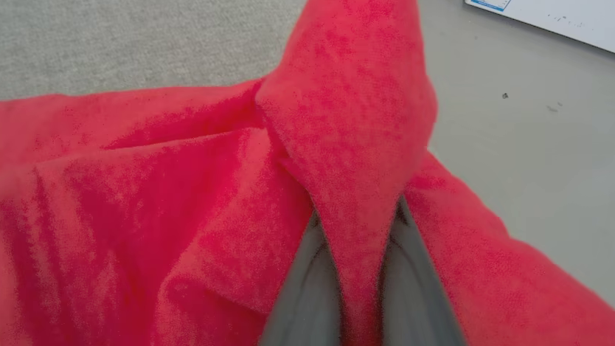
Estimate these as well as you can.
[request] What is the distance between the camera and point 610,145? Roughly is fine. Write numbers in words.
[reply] sixty centimetres
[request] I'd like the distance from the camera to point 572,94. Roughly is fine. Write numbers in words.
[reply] sixty-four centimetres
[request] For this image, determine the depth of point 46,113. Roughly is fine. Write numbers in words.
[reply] thirteen centimetres
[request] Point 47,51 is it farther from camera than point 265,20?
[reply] no
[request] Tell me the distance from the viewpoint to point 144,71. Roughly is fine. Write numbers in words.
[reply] seventeen centimetres
